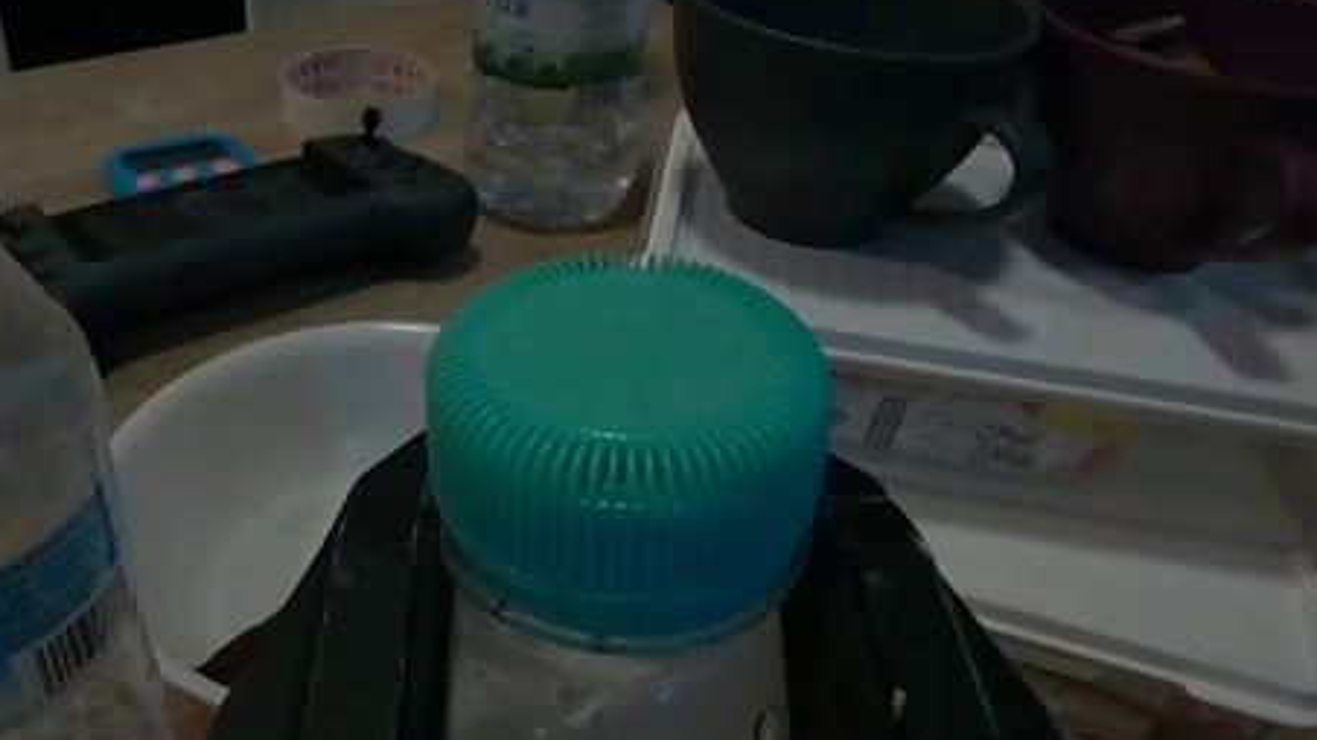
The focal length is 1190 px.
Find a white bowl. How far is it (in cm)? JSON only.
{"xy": [237, 458], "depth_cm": 35.6}
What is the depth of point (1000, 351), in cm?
30.7
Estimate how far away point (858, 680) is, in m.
0.074
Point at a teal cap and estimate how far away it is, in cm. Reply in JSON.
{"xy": [627, 406], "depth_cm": 7.2}
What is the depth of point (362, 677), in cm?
6.8
